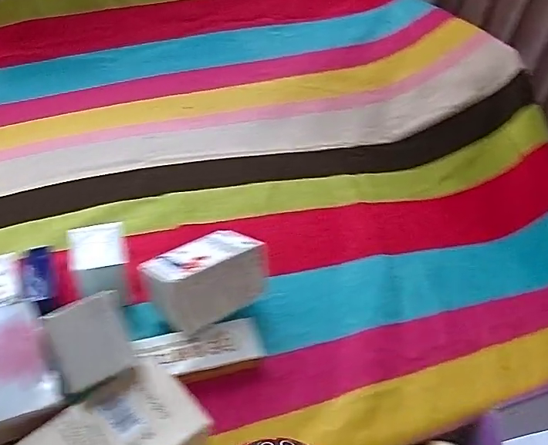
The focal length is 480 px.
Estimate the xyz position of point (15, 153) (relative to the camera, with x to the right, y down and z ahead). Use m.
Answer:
(-0.253, -0.083, 0.426)

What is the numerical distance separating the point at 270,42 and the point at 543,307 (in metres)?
0.447

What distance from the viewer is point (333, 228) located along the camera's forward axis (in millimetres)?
407

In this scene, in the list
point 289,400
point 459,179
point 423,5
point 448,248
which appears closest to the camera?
point 289,400

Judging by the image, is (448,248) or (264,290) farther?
(448,248)

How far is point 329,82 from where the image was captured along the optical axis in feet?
1.853

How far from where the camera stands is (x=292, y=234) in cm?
39.2

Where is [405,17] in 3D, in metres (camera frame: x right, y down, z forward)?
(0.173, -0.292, 0.599)

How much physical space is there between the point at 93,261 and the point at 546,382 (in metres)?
0.354

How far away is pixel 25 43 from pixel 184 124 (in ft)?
0.831

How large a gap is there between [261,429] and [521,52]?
2.127 feet

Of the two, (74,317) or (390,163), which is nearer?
(74,317)

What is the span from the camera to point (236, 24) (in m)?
0.601

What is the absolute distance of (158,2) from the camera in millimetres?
579

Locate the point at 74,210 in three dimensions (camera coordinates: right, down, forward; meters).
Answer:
(-0.165, -0.017, 0.376)

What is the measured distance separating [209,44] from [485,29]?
1.238 feet

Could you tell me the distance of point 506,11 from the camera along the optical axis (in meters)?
0.572

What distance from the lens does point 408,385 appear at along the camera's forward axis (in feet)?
1.000

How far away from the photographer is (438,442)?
28.9cm

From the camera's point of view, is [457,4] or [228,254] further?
[457,4]

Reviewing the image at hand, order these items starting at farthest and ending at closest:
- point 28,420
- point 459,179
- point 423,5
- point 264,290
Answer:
point 423,5, point 459,179, point 264,290, point 28,420

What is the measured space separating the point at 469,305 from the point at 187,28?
474 millimetres

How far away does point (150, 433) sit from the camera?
203mm
